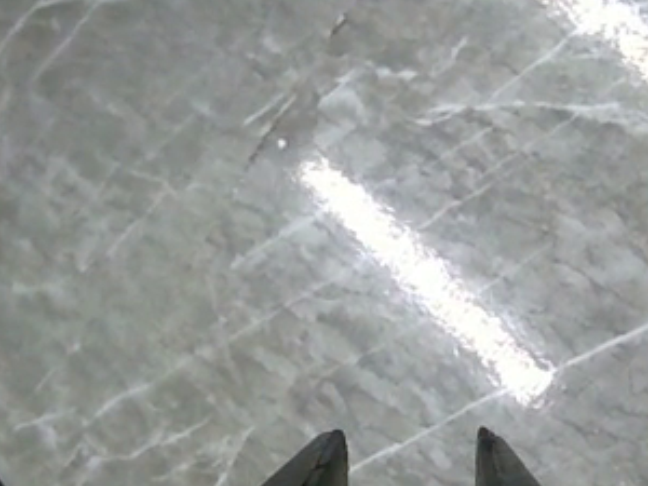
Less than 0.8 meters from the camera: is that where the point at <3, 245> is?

Yes.

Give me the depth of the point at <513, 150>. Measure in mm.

About 320 millimeters.

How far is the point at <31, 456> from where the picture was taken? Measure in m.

Somewhere near 0.47 meters.

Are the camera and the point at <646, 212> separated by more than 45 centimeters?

No.

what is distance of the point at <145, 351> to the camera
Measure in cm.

Roughly 42 centimeters.

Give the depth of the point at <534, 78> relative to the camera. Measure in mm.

It's roughly 317 millimeters from the lens.

